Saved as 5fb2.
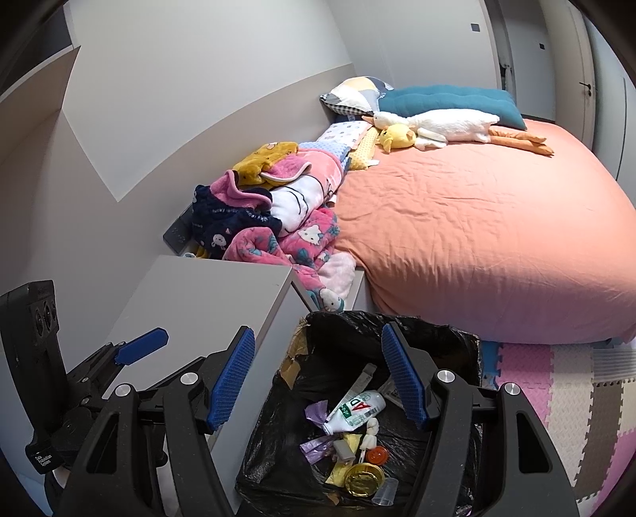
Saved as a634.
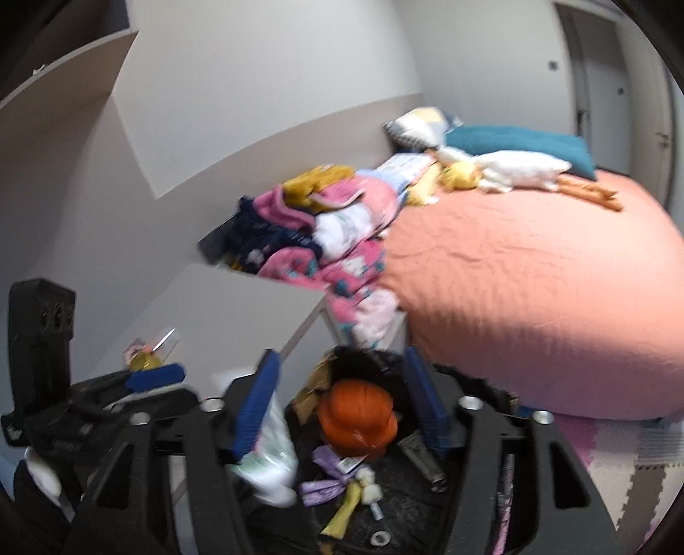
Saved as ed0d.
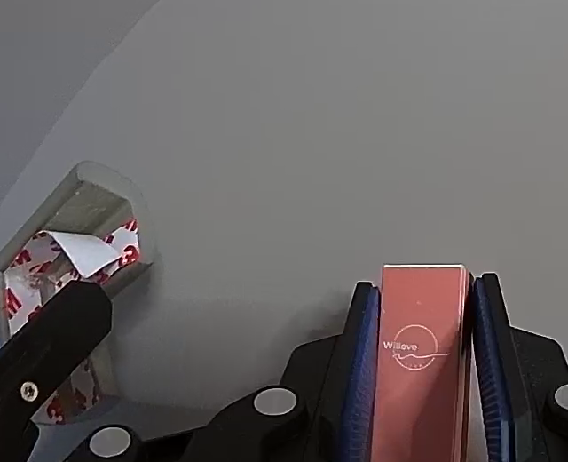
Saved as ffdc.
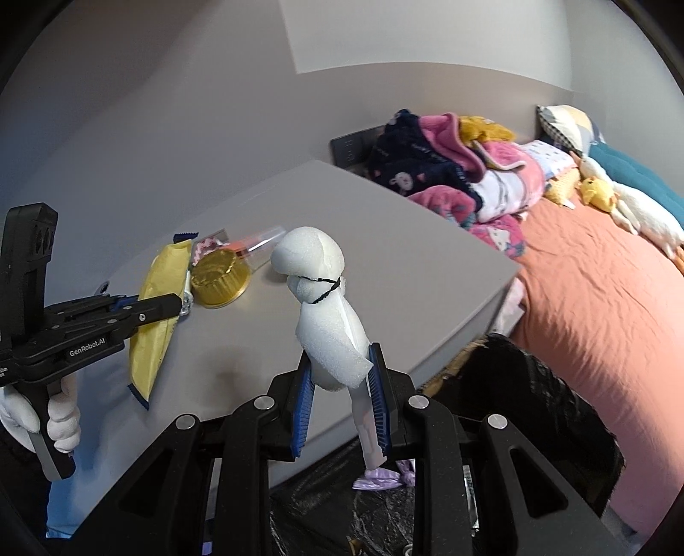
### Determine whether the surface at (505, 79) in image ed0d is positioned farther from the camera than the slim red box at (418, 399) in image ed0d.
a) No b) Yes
b

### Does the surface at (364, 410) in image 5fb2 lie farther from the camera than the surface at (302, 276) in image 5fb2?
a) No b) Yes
a

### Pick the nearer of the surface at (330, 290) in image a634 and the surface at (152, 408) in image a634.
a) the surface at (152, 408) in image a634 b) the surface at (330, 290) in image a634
a

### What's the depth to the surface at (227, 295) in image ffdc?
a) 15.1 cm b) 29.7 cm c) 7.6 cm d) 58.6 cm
b

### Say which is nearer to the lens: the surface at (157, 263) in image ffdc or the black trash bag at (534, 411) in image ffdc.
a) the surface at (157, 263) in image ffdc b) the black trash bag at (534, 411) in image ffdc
a

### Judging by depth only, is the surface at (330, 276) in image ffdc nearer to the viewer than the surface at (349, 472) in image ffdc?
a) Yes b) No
a

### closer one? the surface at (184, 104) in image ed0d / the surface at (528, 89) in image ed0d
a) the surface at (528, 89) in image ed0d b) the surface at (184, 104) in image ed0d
a

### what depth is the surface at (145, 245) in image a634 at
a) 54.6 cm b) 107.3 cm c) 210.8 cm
a

